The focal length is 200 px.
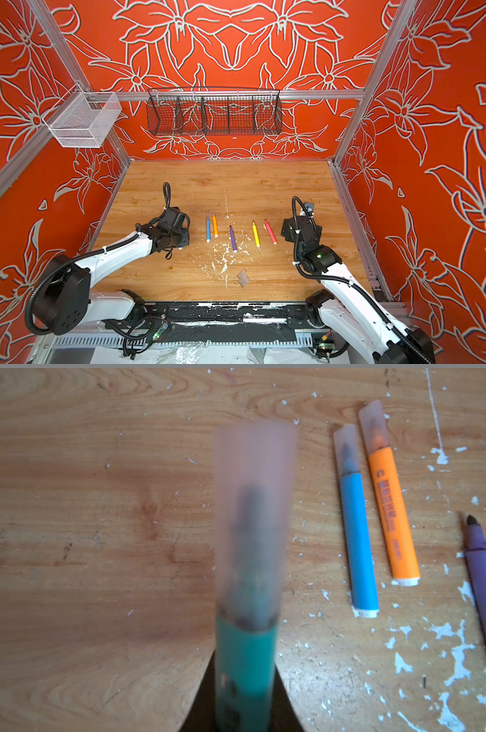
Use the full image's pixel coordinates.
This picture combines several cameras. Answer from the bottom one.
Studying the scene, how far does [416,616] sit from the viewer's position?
6.58 inches

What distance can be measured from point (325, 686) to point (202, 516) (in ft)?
0.485

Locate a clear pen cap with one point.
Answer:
(252, 509)

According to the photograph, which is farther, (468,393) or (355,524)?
(468,393)

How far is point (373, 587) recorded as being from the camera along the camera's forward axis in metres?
0.150

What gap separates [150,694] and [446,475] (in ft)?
0.927

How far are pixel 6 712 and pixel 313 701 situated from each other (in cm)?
20.4

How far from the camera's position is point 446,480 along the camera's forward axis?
17.7cm

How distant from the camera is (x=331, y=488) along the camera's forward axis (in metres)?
0.164

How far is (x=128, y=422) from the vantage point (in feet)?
0.483

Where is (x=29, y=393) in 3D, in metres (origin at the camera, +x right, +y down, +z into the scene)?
(-0.156, -0.106, 0.140)

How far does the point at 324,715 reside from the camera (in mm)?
154

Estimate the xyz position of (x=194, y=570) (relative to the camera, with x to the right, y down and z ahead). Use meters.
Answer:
(-0.035, 0.014, 0.148)

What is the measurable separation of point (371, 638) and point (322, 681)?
49mm

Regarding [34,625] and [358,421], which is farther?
[358,421]

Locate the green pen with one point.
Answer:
(243, 660)

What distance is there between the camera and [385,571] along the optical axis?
166 mm

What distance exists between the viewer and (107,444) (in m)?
0.145
